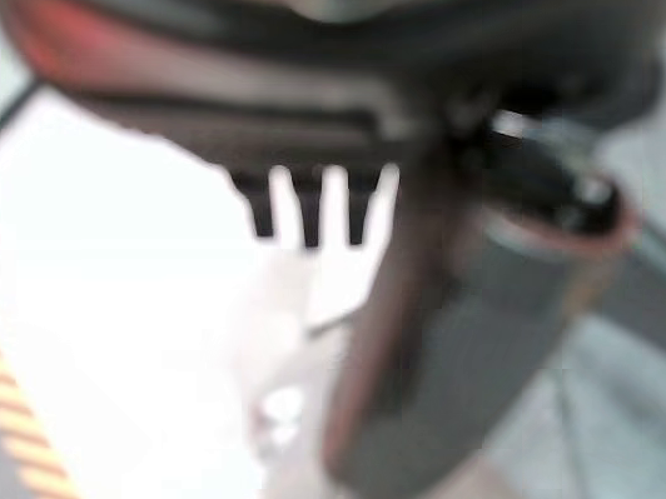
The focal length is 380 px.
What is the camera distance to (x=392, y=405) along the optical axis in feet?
0.259

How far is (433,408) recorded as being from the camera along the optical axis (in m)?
0.075

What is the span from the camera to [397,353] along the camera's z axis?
0.073 metres

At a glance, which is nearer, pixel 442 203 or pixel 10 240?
pixel 442 203

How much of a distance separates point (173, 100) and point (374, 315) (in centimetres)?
5.1

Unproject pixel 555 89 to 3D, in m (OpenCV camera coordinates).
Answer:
(0.028, -0.020, 0.050)

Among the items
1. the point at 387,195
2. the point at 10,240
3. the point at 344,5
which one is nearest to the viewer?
the point at 344,5

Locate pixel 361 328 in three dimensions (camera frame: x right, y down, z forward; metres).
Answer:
(0.006, 0.017, 0.081)

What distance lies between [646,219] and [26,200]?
421mm

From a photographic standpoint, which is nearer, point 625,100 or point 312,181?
point 625,100

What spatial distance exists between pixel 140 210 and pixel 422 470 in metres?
0.249

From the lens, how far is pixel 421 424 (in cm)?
7.9

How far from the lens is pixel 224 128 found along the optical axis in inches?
2.13

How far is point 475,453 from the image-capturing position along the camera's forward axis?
0.082 meters

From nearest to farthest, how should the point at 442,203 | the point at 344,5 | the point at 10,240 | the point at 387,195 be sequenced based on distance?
the point at 344,5
the point at 442,203
the point at 387,195
the point at 10,240

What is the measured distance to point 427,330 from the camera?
0.221ft

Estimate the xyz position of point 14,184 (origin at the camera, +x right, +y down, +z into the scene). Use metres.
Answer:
(-0.225, -0.045, 0.277)

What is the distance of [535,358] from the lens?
0.207 ft

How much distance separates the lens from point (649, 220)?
247 mm

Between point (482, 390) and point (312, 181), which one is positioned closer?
point (482, 390)
